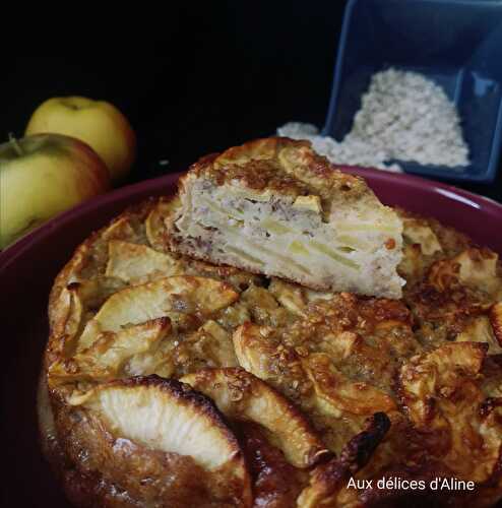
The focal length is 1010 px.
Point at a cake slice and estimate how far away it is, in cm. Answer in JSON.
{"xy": [289, 218], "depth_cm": 44.0}
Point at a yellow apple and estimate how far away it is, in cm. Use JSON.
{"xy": [89, 129], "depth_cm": 64.5}
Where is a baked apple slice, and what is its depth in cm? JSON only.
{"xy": [158, 304], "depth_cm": 41.3}
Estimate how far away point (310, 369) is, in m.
0.387
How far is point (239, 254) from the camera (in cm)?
45.0
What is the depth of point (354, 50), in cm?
78.2
